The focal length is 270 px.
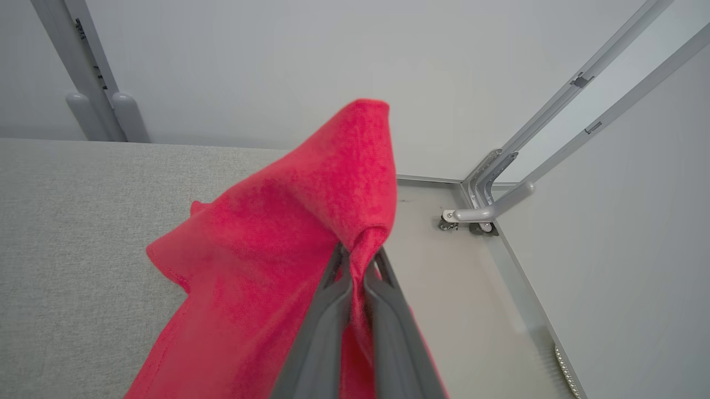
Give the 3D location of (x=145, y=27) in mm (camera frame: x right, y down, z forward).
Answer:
(-342, -283, 433)

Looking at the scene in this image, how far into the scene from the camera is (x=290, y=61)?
0.525 meters

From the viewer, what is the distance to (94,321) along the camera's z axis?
0.208 metres

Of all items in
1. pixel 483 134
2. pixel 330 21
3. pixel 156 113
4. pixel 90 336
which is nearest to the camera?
pixel 90 336

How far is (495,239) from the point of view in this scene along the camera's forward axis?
2.605ft

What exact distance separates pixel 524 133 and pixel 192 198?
79.6 cm

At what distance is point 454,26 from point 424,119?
0.747 ft

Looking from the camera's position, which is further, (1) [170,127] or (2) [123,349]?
(1) [170,127]

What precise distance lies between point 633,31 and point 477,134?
37.0 cm

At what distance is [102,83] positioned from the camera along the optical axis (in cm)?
49.6

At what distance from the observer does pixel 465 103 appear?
0.674 meters

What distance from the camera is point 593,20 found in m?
0.527

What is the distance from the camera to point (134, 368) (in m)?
0.201

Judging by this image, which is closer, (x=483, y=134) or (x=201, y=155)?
(x=201, y=155)

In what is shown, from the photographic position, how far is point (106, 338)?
20.5cm

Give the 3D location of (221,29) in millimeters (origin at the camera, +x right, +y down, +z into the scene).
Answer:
(-225, -289, 456)

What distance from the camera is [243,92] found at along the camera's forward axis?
22.32 inches

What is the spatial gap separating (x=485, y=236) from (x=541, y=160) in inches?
9.96

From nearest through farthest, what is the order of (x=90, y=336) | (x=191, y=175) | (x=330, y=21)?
(x=90, y=336), (x=191, y=175), (x=330, y=21)

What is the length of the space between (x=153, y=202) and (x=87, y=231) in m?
0.058

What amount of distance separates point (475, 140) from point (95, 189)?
83.0cm

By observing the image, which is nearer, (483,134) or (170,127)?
(170,127)

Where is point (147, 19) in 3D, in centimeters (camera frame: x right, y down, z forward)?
(-33.1, -29.0, 42.3)
